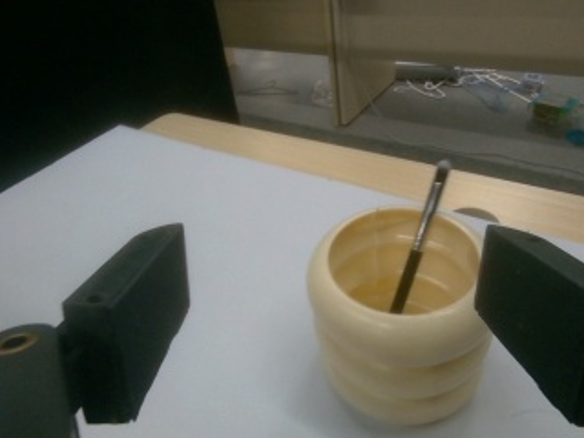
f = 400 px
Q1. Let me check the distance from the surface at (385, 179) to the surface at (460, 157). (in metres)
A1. 1.36m

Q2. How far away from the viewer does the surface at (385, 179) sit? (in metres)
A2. 0.47m

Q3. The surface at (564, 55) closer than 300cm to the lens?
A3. yes

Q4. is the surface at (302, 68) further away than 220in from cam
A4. no

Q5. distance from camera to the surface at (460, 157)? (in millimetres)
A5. 1669mm

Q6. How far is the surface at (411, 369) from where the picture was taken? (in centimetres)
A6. 19cm

